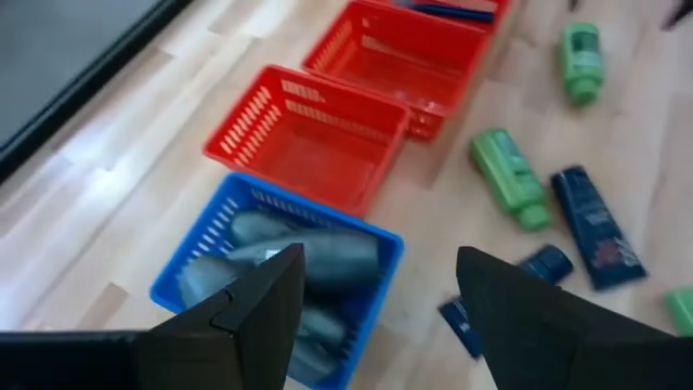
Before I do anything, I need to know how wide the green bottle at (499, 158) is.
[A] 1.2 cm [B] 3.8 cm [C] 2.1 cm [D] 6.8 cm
B
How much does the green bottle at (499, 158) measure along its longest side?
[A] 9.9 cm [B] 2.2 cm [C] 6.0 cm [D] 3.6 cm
A
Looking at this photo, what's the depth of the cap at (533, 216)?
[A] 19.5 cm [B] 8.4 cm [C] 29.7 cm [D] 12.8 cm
C
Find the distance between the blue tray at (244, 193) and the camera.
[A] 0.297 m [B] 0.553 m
A
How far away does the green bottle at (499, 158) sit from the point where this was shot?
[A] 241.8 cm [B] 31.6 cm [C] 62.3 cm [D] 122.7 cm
B
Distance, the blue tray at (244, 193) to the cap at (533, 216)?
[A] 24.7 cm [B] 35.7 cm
A
